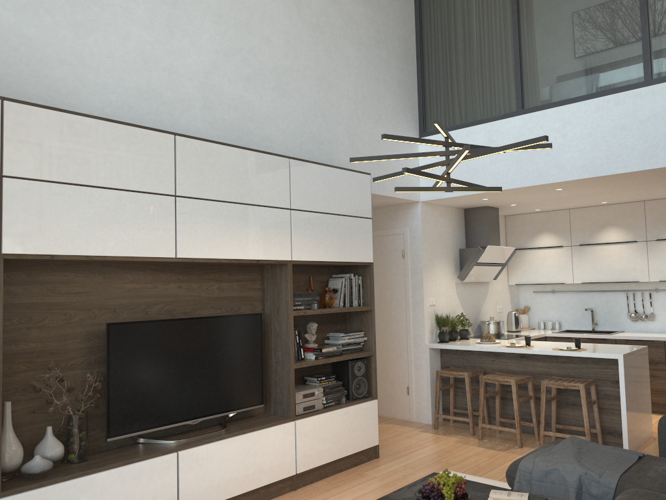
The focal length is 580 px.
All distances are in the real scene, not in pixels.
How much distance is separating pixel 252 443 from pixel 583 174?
12.0 ft

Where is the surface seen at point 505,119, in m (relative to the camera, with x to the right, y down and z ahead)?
(1.70, -1.29, 5.69)

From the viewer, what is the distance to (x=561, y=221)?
7364 millimetres

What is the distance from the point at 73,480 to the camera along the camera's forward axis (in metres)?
3.05

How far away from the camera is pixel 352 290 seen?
5028mm

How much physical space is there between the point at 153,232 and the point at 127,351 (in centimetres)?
74

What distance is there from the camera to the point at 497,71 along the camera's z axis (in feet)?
19.1

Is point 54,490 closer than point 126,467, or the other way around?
point 54,490

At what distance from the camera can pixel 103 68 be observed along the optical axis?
12.1ft

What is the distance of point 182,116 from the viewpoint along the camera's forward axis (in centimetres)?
411

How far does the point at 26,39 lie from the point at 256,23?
1877mm

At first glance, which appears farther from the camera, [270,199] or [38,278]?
[270,199]

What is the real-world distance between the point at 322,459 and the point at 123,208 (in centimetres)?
245

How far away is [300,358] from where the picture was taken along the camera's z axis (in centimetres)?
449

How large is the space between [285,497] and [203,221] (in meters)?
2.04

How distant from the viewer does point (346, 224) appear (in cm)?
484

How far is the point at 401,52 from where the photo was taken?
6.24m

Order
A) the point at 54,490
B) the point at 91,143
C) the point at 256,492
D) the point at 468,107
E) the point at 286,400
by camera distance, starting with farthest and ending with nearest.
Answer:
1. the point at 468,107
2. the point at 286,400
3. the point at 256,492
4. the point at 91,143
5. the point at 54,490

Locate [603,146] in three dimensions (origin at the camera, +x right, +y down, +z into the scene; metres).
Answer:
(2.38, -0.91, 5.07)

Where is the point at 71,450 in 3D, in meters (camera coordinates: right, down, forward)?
(-1.48, 1.14, 3.26)

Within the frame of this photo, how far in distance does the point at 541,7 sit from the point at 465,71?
36.3 inches

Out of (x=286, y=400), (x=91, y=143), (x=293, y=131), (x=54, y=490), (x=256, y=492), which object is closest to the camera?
(x=54, y=490)

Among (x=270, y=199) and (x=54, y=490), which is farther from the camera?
(x=270, y=199)
